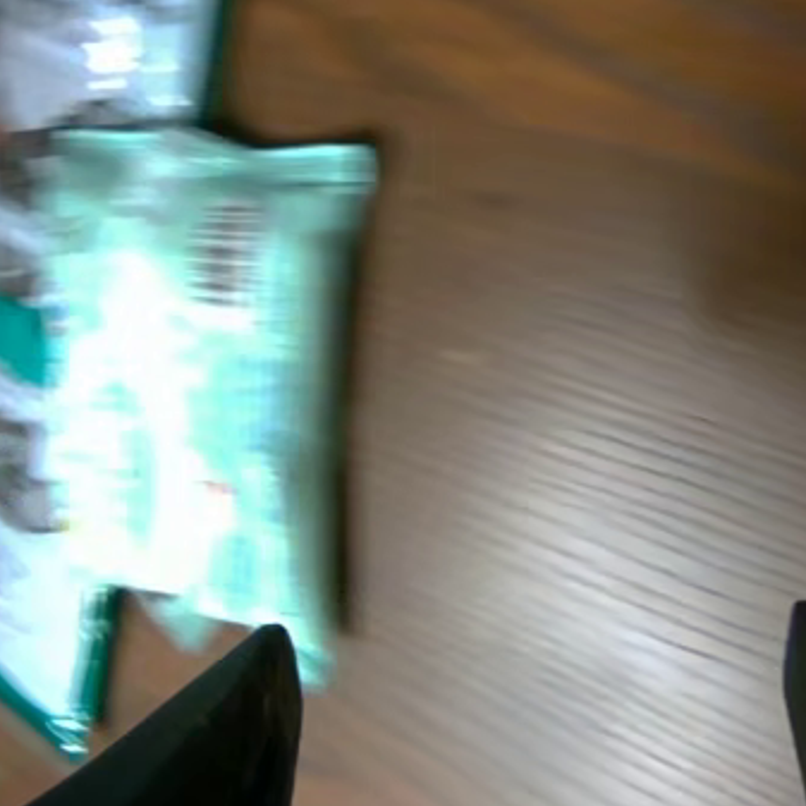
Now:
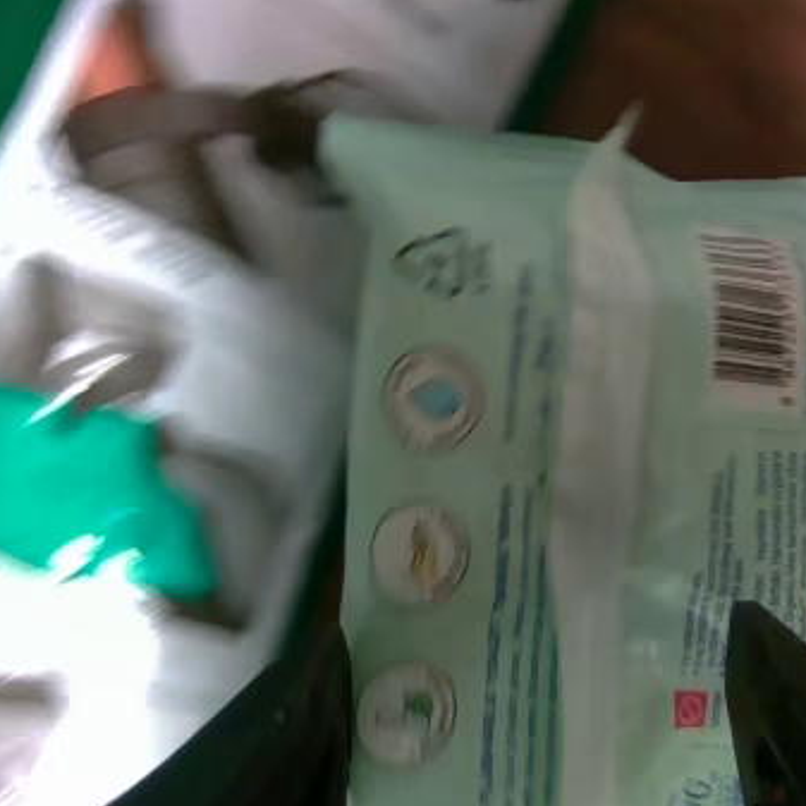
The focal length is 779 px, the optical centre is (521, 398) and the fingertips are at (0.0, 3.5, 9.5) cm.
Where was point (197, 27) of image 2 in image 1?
[24, 95]
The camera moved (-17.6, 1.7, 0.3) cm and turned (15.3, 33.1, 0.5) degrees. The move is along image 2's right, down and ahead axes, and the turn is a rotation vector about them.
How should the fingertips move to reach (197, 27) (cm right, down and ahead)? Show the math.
Match in image 1: (24, 95)
Lens distortion: small
With the camera's turn undone = (24, 95) rotated by (-15.3, -33.1, -0.5) degrees = (-1030, 165)
Disparity in x = -1030 - 197 = -1227 px
Pixels from centre = -1030 - 521 = -1551 px
Depth = (focal length * move right - pixels from centre * move ahead) / disparity = (779 * (-17.6) - (-1551) * 0.3) / (-1227) = (-13710.4 - (-465.3)) / (-1227) = -13245.1 / (-1227) = 10.8 cm
Right of the camera = (x - centre x) * depth / focal length = (197 - 521) * 10.8 / 779 = -4.5 cm
Down from the camera = (y - centre y) * depth / focal length = (27 - 398) * 10.8 / 779 = -5.1 cm
From the fingertips = (right, down, depth) - fingertips = (-4.5, -5.1, 10.8) - (0.0, 3.5, 9.5) = (-4.5, -8.6, 1.3) cm
If I closed now, would that point be between the fingertips? no
